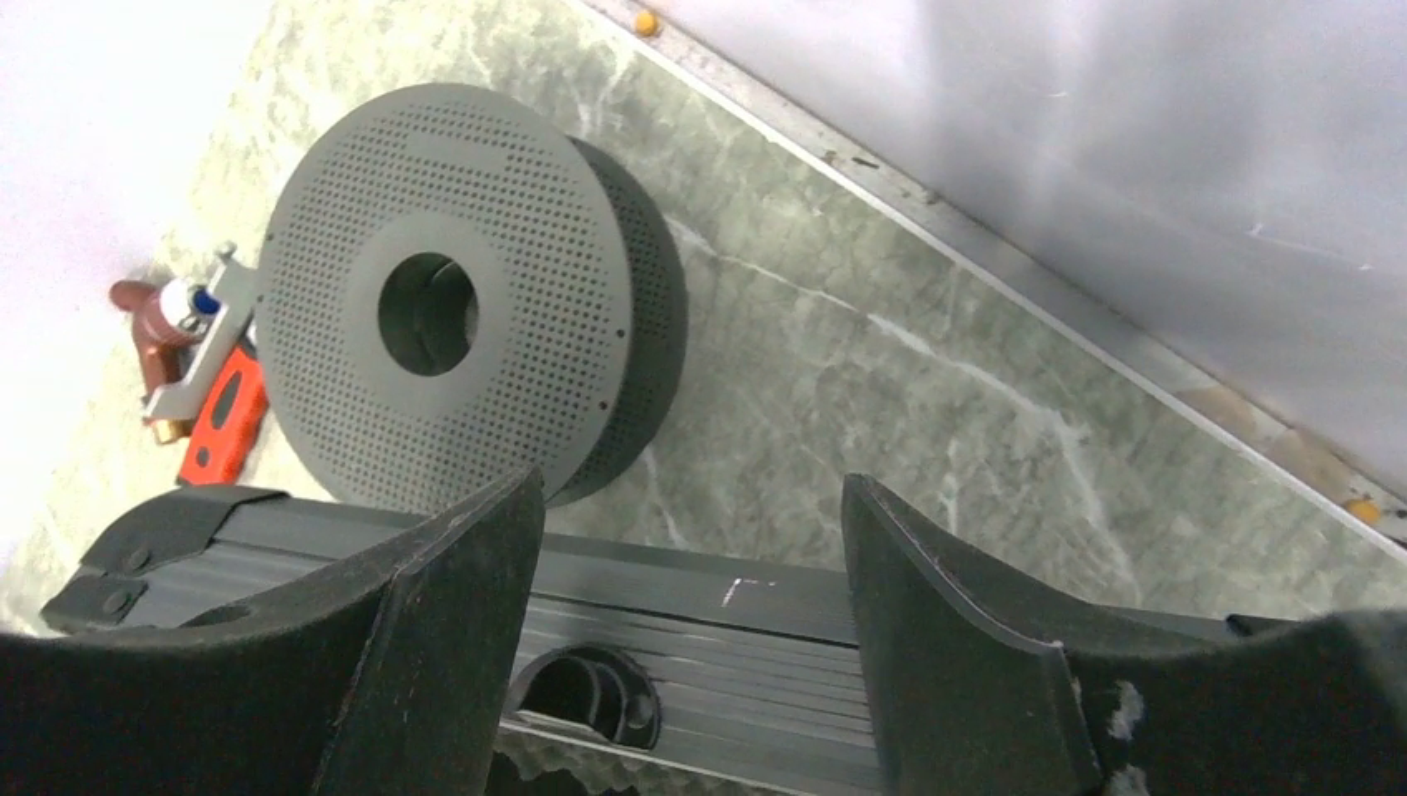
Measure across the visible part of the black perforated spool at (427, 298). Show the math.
True span ≈ 20.6 cm
Edges: (256, 311), (681, 279)
Span in the image = √((681 - 256)² + (311 - 279)²) = 426 px
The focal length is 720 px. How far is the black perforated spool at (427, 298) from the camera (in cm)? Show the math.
Depth = focal length · true span / span in the image = 720 · 20.6 / 426 = 34.8 cm
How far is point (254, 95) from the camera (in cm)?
42.9
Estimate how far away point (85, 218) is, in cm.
41.8
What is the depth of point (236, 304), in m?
0.412
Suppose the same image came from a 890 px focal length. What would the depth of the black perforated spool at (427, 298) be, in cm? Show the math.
Depth = focal length · true span / span in the image = 890 · 20.6 / 426 = 43.0 cm
